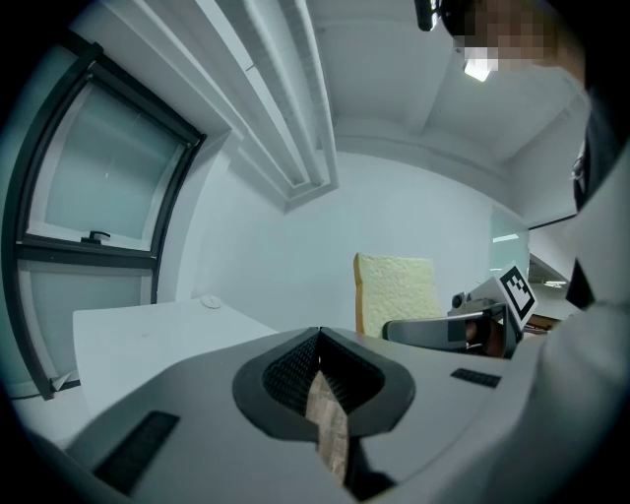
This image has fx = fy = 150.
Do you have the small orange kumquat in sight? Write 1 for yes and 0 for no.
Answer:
0
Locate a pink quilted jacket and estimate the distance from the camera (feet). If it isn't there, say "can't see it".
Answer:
can't see it
Locate the bread and estimate the distance from the camera (feet). If it isn't there, say "can't see it".
Answer:
x=398, y=292, 0.5 feet
